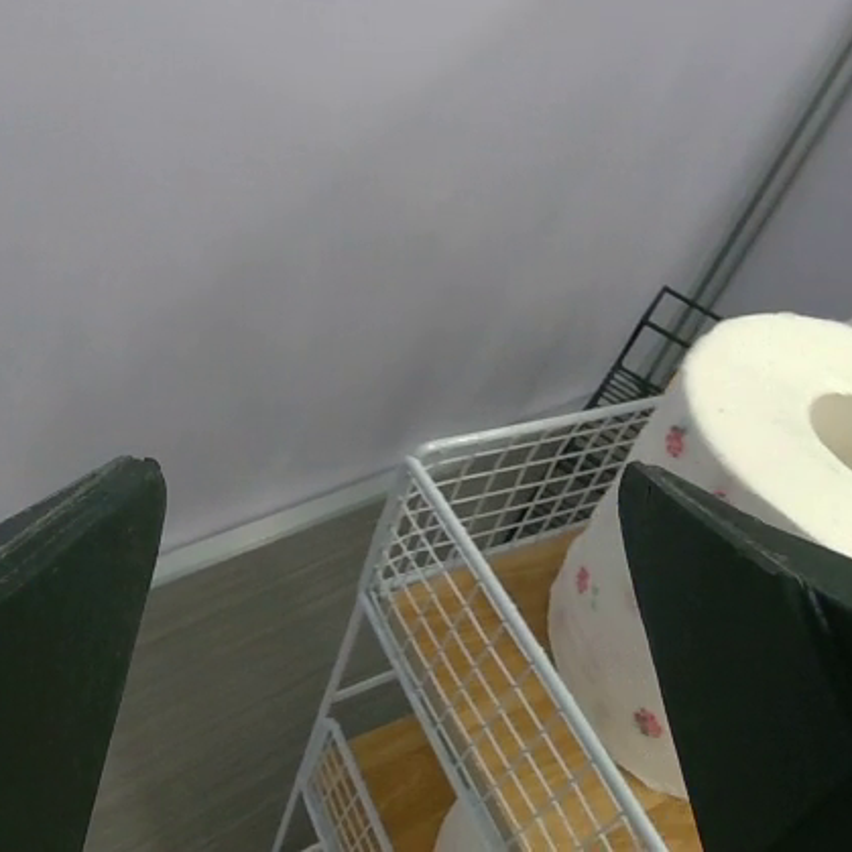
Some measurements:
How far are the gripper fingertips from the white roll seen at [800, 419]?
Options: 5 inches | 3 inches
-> 5 inches
